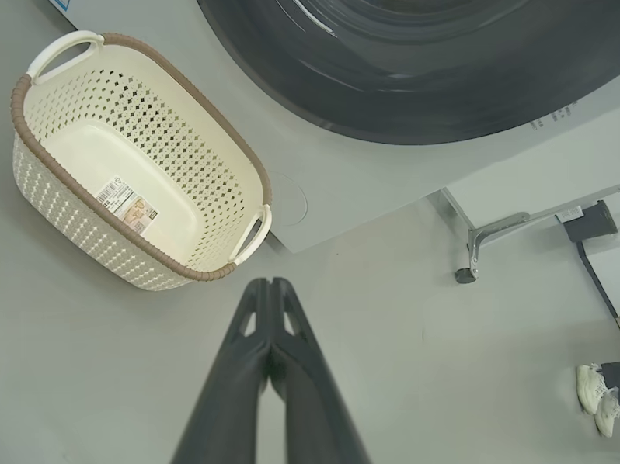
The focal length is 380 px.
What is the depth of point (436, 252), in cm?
115.9
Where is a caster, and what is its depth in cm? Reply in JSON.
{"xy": [465, 275], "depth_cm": 118.0}
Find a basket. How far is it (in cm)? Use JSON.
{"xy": [140, 174], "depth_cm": 55.4}
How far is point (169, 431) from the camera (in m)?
0.462
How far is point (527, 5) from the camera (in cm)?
32.9
